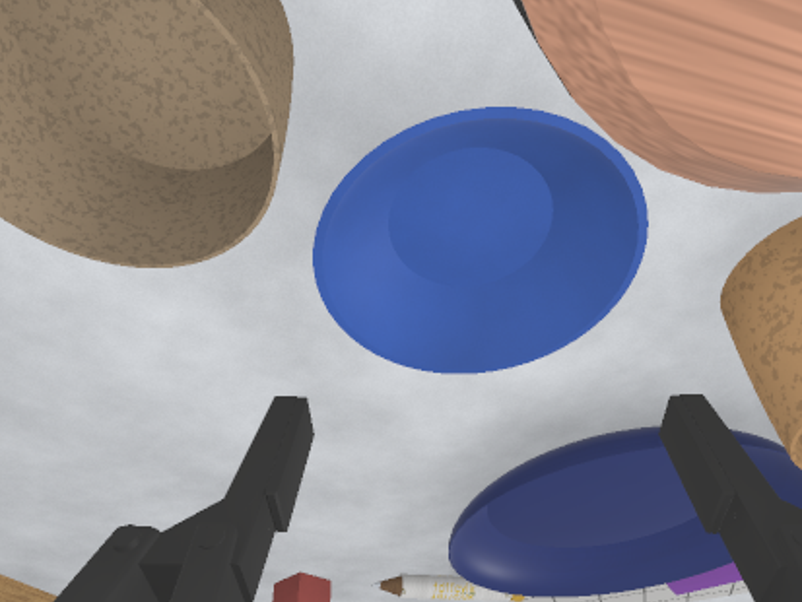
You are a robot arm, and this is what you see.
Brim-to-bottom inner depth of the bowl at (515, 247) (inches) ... 1 inch
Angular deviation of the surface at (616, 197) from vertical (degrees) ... 35 degrees
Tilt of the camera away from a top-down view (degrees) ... 43 degrees
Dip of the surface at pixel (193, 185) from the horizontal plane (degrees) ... 87 degrees
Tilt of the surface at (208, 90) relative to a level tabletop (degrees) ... 0 degrees
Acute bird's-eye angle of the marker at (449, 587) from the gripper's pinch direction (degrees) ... 20 degrees
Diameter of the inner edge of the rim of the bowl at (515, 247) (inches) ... 4 inches
